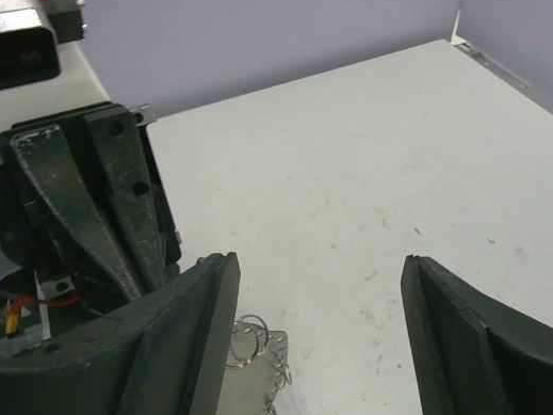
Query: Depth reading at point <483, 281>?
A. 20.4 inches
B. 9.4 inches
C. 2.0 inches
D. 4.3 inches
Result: A
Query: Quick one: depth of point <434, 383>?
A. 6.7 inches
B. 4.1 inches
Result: B
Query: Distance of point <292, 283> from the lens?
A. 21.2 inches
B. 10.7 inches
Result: A
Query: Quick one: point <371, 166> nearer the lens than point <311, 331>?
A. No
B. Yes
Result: A
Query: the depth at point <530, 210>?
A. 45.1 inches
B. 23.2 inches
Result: B
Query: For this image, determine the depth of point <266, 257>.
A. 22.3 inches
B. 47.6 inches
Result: A
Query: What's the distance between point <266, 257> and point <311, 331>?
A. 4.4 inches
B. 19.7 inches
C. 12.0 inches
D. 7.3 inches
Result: A
